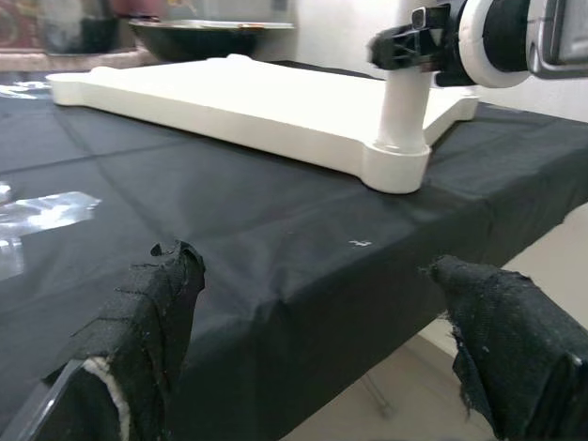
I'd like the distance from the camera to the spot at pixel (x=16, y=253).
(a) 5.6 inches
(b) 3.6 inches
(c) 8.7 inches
c
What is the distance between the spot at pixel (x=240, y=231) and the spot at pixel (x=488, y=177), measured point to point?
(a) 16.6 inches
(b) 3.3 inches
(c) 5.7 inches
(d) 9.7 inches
d
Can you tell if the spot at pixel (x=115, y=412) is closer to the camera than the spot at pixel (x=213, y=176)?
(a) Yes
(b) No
a
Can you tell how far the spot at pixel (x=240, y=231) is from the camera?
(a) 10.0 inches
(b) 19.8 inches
a
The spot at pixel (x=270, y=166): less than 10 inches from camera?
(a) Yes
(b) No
b
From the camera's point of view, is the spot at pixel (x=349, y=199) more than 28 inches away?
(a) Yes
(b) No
b
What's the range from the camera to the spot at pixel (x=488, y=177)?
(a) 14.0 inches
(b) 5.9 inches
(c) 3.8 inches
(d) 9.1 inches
a
